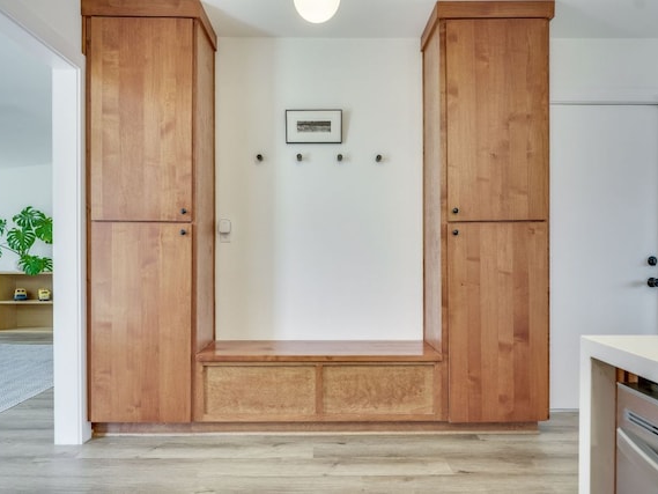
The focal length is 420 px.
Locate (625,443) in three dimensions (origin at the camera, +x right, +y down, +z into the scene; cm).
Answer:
(65, 43, 90)

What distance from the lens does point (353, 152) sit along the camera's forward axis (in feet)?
8.98

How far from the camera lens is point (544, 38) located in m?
2.29

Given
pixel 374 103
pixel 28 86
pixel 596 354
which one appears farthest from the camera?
pixel 28 86

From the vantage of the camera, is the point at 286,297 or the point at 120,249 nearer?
the point at 120,249

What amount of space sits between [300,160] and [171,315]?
4.02ft

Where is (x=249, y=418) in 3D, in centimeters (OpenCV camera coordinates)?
(-44, 95, 236)

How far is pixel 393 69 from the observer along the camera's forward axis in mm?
2725

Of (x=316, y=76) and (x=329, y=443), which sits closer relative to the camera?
(x=329, y=443)

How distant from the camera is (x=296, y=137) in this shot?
2712 mm

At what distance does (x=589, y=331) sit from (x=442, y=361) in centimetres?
110

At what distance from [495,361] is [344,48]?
2135 millimetres

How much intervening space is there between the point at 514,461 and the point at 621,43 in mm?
2630

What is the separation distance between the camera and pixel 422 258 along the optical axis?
2.70m

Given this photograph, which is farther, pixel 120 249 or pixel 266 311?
pixel 266 311

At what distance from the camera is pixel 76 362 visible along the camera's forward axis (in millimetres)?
2289

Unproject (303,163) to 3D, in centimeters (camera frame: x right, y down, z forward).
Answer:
(-16, -54, 275)

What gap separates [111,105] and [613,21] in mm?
2930

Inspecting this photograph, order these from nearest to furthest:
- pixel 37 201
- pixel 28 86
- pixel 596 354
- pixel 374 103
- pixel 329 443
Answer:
1. pixel 596 354
2. pixel 329 443
3. pixel 374 103
4. pixel 28 86
5. pixel 37 201

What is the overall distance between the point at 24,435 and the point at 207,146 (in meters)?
1.95

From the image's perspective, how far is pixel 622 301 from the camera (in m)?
2.64

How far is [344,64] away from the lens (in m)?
2.73

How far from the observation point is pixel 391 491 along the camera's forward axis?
6.00 feet
